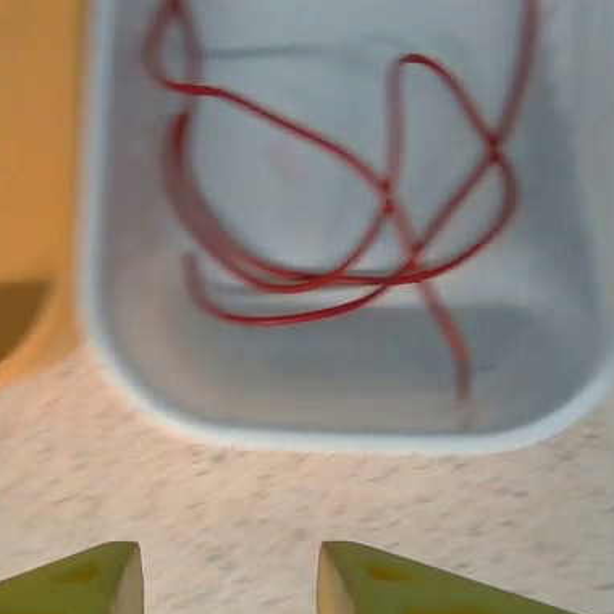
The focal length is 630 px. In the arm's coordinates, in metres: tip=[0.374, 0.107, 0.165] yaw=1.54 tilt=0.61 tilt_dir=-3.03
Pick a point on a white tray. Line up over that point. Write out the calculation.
White tray: pixel (606, 351)
Where the gripper would land: (268, 486)
Error right in the image ≈ 0.097 m
Error up in the image ≈ 0.042 m
Image right, in the arm's axes = (cos(yaw), sin(yaw)) = (cos(1.54), sin(1.54)) = (0.031, 1.000)
Image up, in the arm's axes = (-sin(yaw), cos(yaw)) = (-1.000, 0.031)
Move = error right × image right + error up × image up = 0.097 × (0.031, 1.000) + 0.042 × (-1.000, 0.031) = (-0.039, 0.098) m
Target = tip + move = (0.374, 0.107) + (-0.039, 0.098) = (0.335, 0.205) m
Length of the move = √((-0.039)² + 0.098²) = 0.105 m
Lined up to begin with (within 0.02 m)? 0.105 ≥ 0.02, so no
